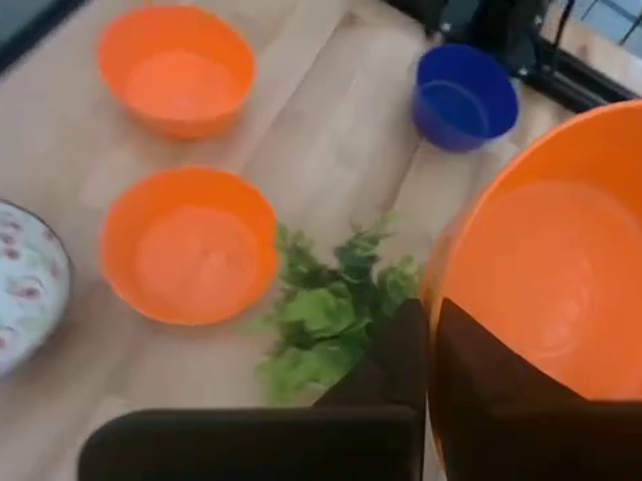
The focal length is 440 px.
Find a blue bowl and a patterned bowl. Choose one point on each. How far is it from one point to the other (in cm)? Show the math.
Blue bowl: at (466, 100), depth ≈ 49.4 cm
Patterned bowl: at (15, 261), depth ≈ 28.9 cm
Difference in the image plane ≈ 38.4 cm
Depth difference = 49.4 - 28.9 = 20.5 cm
Distance = √(difference in the image plane² + depth difference²) = √(38.4² + 20.5²) = 43.5 cm
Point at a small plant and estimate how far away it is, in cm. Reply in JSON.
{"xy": [341, 298], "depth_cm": 21.2}
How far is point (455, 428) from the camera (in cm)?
7.6
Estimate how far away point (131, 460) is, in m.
0.036
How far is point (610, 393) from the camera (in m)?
0.157
